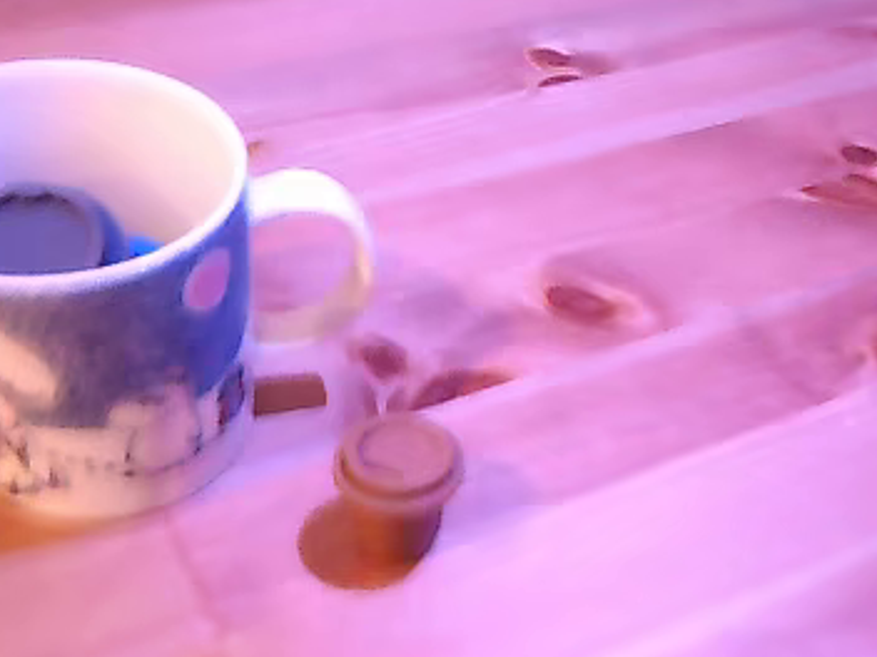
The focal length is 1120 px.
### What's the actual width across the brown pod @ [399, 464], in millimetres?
28

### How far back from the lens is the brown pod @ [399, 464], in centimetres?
26.3

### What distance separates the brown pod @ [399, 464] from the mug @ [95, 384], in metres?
0.067

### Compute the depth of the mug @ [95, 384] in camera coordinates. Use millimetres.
240

